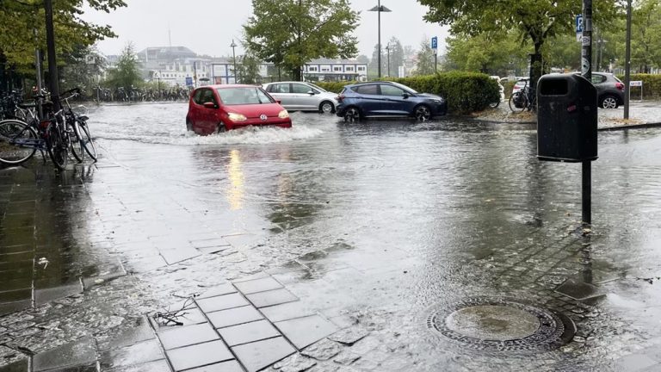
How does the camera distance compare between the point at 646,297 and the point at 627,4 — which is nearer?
the point at 646,297

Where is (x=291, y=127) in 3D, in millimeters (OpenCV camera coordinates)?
(-1074, -1616, 17969)

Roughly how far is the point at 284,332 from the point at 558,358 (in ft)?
5.05

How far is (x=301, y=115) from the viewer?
1129 inches

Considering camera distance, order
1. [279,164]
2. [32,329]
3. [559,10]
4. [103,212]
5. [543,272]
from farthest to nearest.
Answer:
1. [559,10]
2. [279,164]
3. [103,212]
4. [543,272]
5. [32,329]

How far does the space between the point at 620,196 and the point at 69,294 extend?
252 inches

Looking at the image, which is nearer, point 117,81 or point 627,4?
point 627,4

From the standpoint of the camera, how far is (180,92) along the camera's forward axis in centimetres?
6209

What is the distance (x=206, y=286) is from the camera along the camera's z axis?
15.9 ft

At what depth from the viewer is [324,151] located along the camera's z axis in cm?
1434

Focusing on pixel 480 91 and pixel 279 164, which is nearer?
pixel 279 164

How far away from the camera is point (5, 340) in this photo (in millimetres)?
3920

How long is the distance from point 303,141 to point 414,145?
10.1 ft

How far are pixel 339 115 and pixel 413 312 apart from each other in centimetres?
2115

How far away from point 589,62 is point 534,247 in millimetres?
10125

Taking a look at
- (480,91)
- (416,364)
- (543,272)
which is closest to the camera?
(416,364)

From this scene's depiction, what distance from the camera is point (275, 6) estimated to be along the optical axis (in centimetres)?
4256

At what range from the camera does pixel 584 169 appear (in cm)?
633

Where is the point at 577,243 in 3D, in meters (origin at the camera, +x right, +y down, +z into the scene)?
(2.19, 0.51, 5.82)

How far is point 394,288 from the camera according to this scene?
15.4ft

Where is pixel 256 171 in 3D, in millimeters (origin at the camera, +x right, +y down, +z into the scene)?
(-1272, -243, 11195)

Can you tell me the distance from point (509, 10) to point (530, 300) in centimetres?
1855

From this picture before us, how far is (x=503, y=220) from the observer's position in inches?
272
